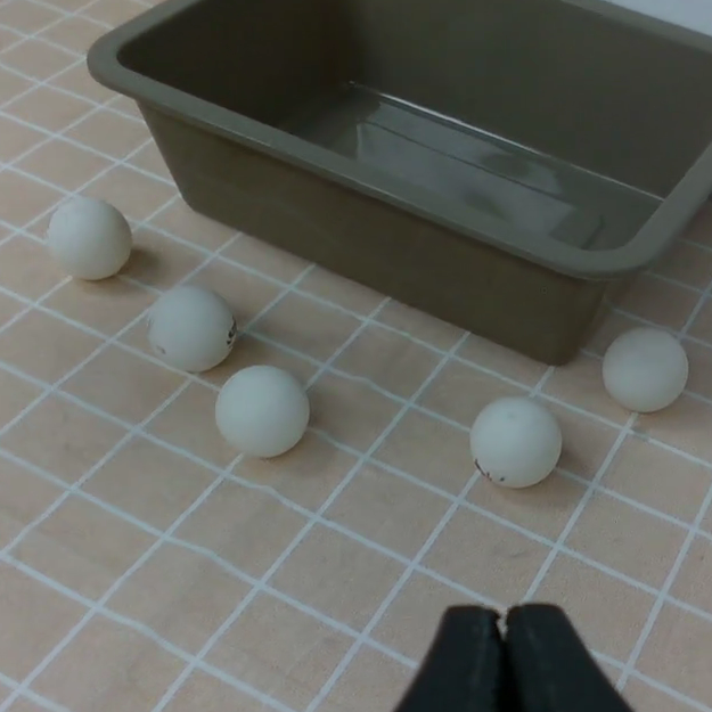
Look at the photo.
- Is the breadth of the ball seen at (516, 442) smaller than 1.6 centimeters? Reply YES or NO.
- NO.
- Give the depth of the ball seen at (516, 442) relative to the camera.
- 43.3 centimeters.
